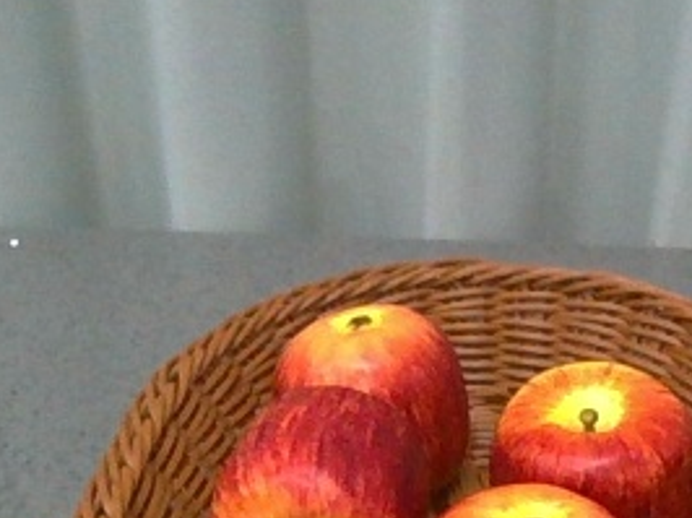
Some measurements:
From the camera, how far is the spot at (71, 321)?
56.3 centimeters
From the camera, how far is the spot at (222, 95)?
65.0 centimeters
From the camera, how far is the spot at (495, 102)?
62.8 centimeters
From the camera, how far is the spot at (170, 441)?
33.7 centimeters
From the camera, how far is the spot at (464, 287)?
43.7 centimeters
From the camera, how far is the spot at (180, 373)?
36.4 centimeters
